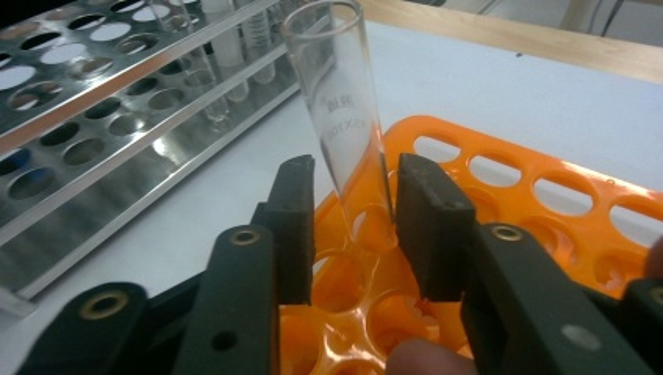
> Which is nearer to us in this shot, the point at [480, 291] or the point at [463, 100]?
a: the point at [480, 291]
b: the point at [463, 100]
a: the point at [480, 291]
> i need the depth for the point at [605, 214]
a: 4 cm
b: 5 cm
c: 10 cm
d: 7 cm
c: 10 cm
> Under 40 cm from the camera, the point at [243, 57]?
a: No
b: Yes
b: Yes
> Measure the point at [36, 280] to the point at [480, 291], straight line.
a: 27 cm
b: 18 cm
b: 18 cm
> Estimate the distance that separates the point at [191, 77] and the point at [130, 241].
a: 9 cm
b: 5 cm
a: 9 cm
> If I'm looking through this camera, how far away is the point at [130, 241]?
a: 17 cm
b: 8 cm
a: 17 cm
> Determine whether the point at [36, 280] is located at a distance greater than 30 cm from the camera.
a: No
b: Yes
a: No
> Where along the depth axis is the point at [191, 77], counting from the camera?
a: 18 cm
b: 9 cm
a: 18 cm
